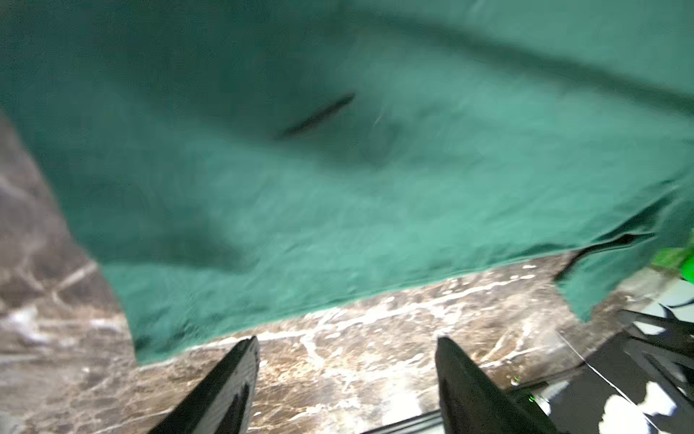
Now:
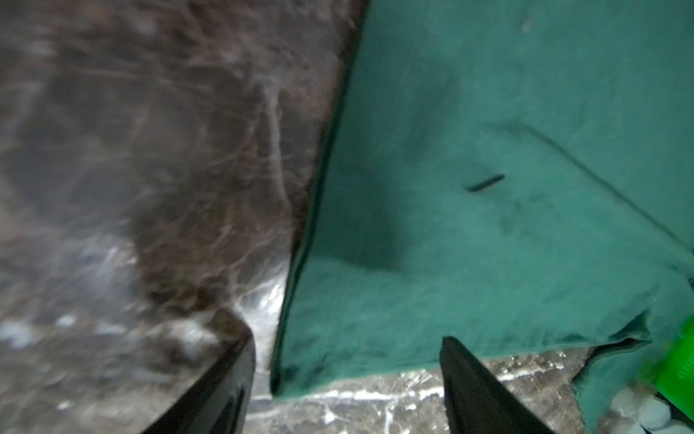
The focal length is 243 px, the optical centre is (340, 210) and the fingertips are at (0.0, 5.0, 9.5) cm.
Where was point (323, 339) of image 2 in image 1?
[177, 310]
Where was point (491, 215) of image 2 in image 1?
[345, 152]
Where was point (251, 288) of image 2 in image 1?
[59, 282]
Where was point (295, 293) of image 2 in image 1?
[111, 280]
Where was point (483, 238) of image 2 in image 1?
[348, 179]
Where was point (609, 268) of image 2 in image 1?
[592, 166]
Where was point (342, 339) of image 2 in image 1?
[203, 305]
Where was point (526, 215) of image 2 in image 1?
[416, 136]
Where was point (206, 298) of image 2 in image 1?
[13, 299]
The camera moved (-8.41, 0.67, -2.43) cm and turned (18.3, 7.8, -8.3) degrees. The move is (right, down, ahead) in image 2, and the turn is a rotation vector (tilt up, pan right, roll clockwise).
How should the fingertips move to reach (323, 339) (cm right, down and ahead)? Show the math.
In image 1: (177, 310)
Lens distortion: small
Without the rotation = (177, 310) rotated by (-18.3, -7.8, 8.3) degrees = (54, 402)
Shift in x = 54 − 323 = -269 px
Pixels from centre = 54 − 340 = -286 px
Depth = (focal length × move right − pixels from centre × move ahead) / shift = (243 × (-8.41) − (-286) × (-2.43)) / (-269) = (-2043.63 − 694.98) / (-269) = -2738.61 / (-269) = 10.2 cm
Right of the camera ≈ -0.7 cm
Down from the camera ≈ 5.1 cm
Offset = (right, down, depth) − fingertips = (-0.7, 5.1, 10.2) − (0.0, 5.0, 9.5) = (-0.7, 0.1, 0.7) cm
If I closed now, would that point be between the fingertips? maybe
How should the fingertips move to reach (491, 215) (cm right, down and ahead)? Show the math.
In image 1: (345, 152)
Lens distortion: small
Without the rotation = (345, 152) rotated by (-18.3, -7.8, 8.3) degrees = (314, 229)
Shift in x = 314 − 491 = -177 px
Pixels from centre = 314 − 340 = -26 px
Depth = (focal length × move right − pixels from centre × move ahead) / shift = (243 × (-8.41) − (-26) × (-2.43)) / (-177) = (-2043.63 − 63.18) / (-177) = -2106.81 / (-177) = 11.9 cm
Right of the camera = (x − centre x) × depth / focal length = (491 − 340) × 11.9 / 243 = 7.4 cm
Down from the camera = (y − centre y) × depth / focal length = (215 − 210) × 11.9 / 243 = 0.2 cm
Offset = (right, down, depth) − fingertips = (7.4, 0.2, 11.9) − (0.0, 5.0, 9.5) = (7.4, -4.8, 2.4) cm
If I closed now, would that point be between the fingertips? no
